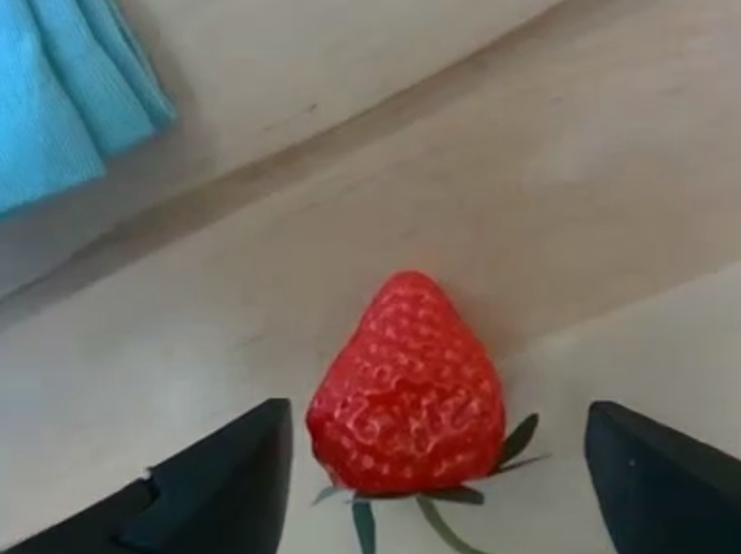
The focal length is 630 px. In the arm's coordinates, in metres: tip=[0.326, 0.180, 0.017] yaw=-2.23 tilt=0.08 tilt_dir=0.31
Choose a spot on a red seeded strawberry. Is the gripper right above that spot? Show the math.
Red seeded strawberry: at (408, 389)
Going straight down, the gripper lands at: (442, 427)
Error right in the image ≈ -0.006 m
Error up in the image ≈ 0.013 m
Image right, in the arm's axes = (cos(yaw), sin(yaw)) = (cos(-2.23), sin(-2.23)) = (-0.612, -0.790)
Image up, in the arm's axes = (-sin(yaw), cos(yaw)) = (0.790, -0.612)
Move = error right * image right + error up * image up = -0.006 * (-0.612, -0.790) + 0.013 * (0.790, -0.612) = (0.014, -0.003) m
New position = tip + move = (0.326, 0.180) + (0.014, -0.003) = (0.340, 0.177) m
Length of the move = sqrt(0.014^2 + (-0.003)^2) = 0.014 m
Lined up (within 0.02 m)? 0.014 < 0.02, so yes
